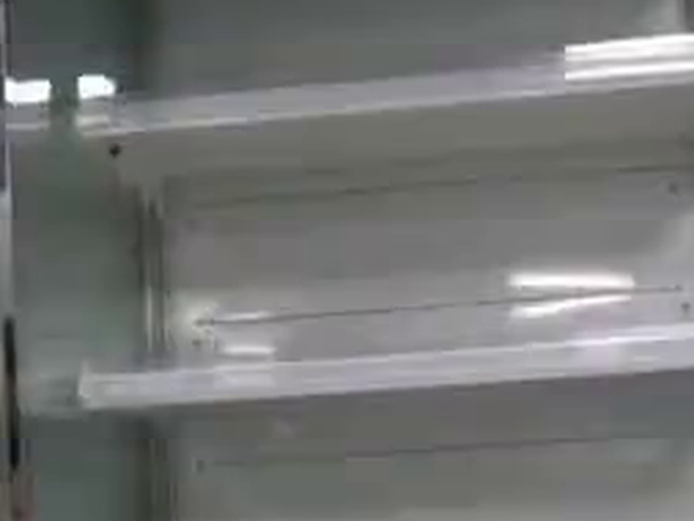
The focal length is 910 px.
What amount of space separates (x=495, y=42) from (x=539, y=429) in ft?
2.09

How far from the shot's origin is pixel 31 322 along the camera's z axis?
1.07 m

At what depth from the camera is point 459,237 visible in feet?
4.81

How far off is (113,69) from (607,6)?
0.80 m

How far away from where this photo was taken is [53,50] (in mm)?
1208

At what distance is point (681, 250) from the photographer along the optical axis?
1.43 metres

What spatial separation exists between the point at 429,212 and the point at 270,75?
13.97 inches

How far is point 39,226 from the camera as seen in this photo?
3.643 feet

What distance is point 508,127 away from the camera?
1252mm

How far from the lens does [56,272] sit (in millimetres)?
1148

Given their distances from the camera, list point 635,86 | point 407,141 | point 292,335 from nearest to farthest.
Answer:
point 635,86 < point 407,141 < point 292,335

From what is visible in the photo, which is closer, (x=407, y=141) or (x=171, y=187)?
(x=407, y=141)

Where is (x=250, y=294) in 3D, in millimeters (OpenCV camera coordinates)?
(-153, 58, 1483)

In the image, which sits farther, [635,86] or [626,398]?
[626,398]

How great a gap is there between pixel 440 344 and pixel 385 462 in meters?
0.21

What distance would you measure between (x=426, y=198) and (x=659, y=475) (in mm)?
572

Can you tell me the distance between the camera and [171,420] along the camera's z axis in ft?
4.74

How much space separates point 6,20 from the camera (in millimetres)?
1091

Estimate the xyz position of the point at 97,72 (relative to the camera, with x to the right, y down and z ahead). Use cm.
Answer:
(-35.7, -26.7, 135.2)

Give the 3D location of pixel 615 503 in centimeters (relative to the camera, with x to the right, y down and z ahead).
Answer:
(42.0, 37.8, 136.2)

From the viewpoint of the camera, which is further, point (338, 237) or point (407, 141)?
point (338, 237)

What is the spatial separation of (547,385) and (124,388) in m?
0.65

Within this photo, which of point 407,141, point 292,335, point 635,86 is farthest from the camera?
point 292,335
